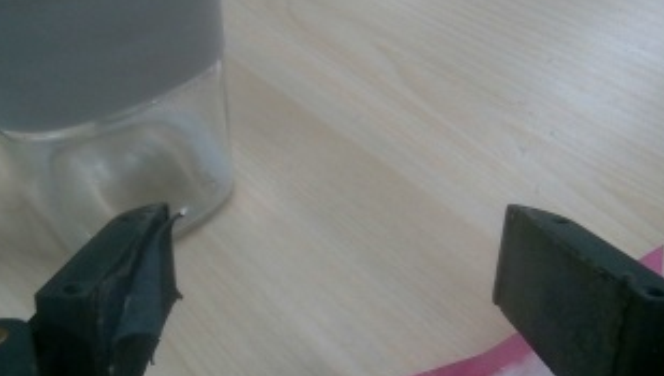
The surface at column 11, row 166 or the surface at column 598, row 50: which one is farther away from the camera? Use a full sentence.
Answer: Between the surface at column 11, row 166 and the surface at column 598, row 50, the object deeper in the scene is the surface at column 598, row 50.
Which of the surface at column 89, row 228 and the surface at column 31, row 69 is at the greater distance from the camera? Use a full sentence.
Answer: Looking at the surface at column 89, row 228 and the surface at column 31, row 69, the one further back is the surface at column 89, row 228.
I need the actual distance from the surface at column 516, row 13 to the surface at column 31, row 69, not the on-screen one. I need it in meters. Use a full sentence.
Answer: The straight-line distance between the surface at column 516, row 13 and the surface at column 31, row 69 is 0.290 metres.
